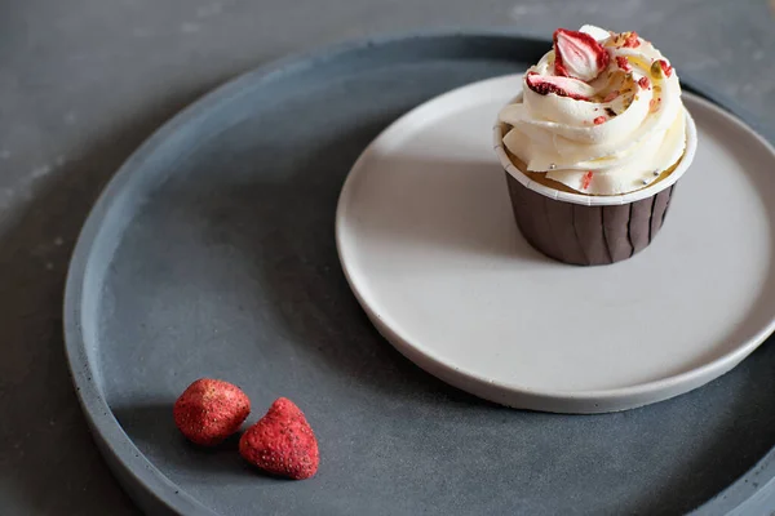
> What's the actual width across the cupcake at (594, 147), in cm? Answer in JSON.
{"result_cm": 6.6}
> Give your best guess for how wide the white frosting swirl at (602, 123) is. In cm, please. Answer in JSON.
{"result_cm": 5.8}
> how far is the dried strawberry slice on cupcake at (558, 87) from the white frosting swirl at (602, 123) in real life
In cm, please. Answer in JSON.
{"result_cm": 2.0}
